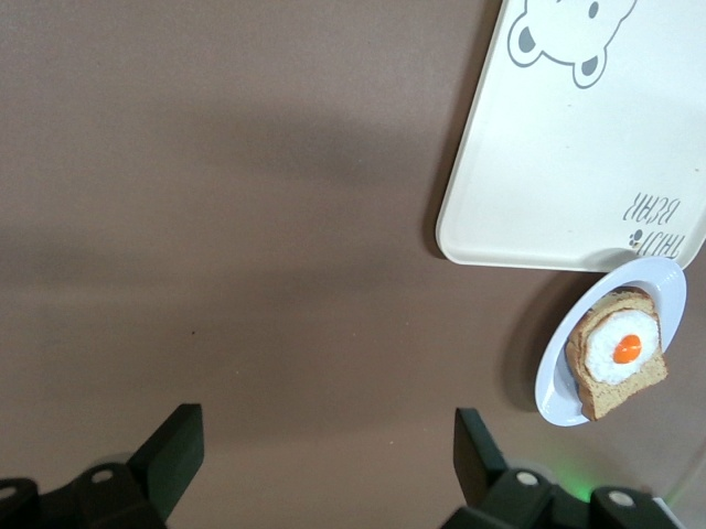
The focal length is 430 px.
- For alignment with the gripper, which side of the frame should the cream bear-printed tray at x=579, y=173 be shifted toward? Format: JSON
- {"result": "left"}
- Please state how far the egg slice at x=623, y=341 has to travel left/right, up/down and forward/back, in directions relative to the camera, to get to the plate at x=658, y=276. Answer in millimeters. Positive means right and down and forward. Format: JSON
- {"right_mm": 33, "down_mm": -70, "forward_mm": -6}
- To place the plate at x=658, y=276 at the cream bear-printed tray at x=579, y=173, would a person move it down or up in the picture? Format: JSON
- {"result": "up"}
